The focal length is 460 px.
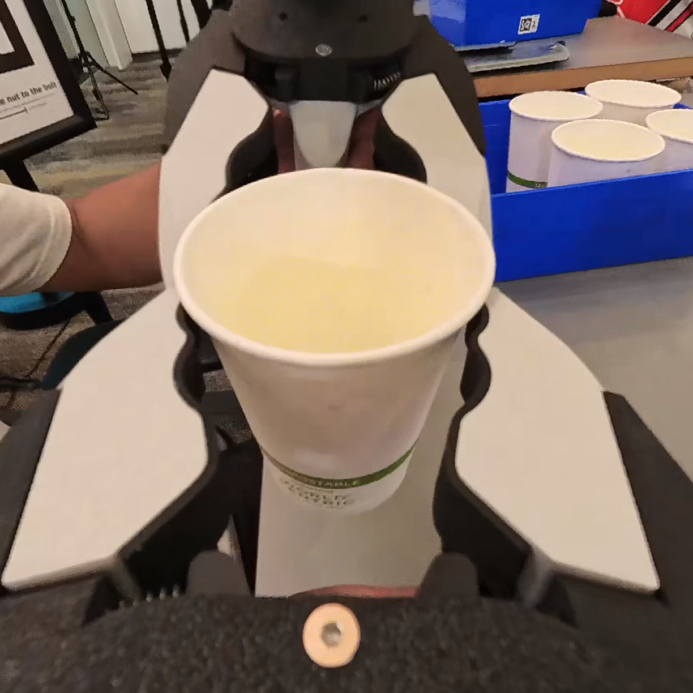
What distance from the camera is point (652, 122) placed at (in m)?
0.41

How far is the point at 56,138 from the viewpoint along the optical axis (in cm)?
58.9

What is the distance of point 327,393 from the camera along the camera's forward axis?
0.375 ft

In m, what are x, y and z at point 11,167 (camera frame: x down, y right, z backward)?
(-0.234, -0.435, -0.565)

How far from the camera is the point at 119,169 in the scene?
2.52m

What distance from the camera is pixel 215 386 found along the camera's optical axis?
134.5 centimetres

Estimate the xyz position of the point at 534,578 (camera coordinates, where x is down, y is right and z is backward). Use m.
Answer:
(0.031, 0.025, -0.065)

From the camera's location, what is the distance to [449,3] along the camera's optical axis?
89.9 cm

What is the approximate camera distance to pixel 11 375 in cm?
142.3

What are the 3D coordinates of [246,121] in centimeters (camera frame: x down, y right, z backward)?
(-8.0, -3.6, -15.6)

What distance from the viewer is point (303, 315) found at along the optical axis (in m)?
0.18

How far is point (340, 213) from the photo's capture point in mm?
163

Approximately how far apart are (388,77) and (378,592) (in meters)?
0.25
